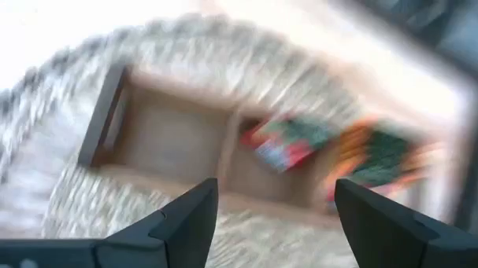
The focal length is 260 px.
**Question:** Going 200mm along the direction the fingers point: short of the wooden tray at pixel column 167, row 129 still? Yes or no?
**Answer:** No.

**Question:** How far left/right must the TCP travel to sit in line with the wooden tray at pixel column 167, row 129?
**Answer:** Left by 8.3cm.

